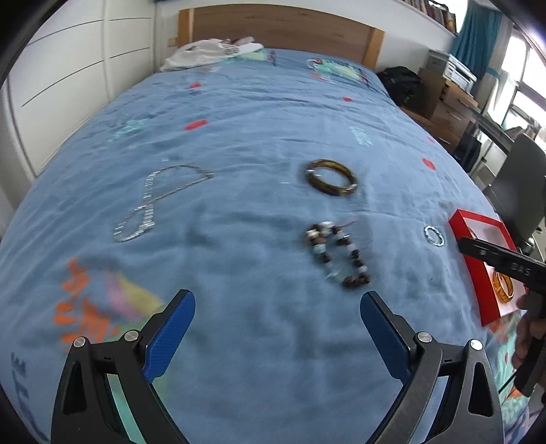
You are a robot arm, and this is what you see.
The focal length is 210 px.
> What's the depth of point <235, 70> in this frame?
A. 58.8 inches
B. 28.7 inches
B
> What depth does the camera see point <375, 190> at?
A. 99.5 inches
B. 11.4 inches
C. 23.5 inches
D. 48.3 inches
B
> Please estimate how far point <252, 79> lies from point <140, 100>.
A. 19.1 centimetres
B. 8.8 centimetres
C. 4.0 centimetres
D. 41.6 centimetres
D
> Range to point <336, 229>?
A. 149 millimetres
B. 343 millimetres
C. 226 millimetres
C
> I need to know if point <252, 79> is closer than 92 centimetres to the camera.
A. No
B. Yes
B
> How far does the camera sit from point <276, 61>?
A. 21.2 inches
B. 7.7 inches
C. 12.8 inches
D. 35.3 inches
D
